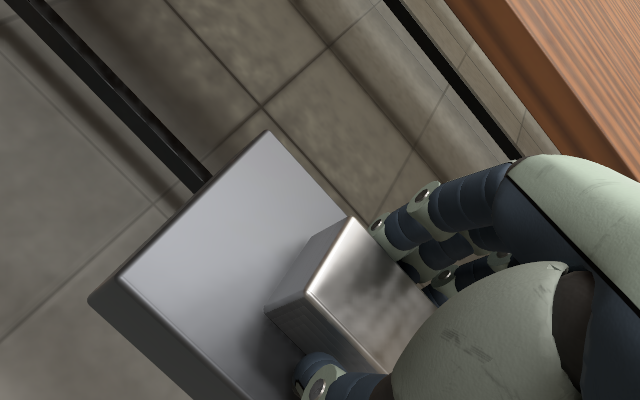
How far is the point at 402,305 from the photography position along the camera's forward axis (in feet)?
0.511

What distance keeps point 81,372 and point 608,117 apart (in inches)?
36.81

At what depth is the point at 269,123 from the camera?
150.1 centimetres

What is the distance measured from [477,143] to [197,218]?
2.330 m

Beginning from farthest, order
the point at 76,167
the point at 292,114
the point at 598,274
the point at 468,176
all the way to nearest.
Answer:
the point at 292,114
the point at 76,167
the point at 468,176
the point at 598,274

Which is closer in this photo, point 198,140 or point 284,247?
point 284,247

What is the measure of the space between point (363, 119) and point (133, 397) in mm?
1200

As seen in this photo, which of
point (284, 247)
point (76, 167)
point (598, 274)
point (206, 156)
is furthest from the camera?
point (206, 156)

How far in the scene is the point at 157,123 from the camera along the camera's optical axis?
3.165ft

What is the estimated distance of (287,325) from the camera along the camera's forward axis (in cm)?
14.6

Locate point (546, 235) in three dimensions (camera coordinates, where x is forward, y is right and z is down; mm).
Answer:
(89, 40, 6)

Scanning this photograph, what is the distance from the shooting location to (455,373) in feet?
0.262

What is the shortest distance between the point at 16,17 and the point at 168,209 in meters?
0.535

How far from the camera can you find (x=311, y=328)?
5.57 inches

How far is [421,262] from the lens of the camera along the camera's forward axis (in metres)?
0.171

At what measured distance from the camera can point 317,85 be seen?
1726mm

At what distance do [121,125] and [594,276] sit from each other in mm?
1229

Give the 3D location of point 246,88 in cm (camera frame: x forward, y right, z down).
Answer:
(149.7, -21.7, -33.0)

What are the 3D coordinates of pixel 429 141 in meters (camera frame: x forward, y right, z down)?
(2.060, 0.446, -0.238)

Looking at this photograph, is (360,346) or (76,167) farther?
(76,167)

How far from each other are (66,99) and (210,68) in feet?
1.415

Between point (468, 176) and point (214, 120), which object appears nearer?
point (468, 176)

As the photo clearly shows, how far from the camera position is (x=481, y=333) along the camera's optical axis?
3.06 inches
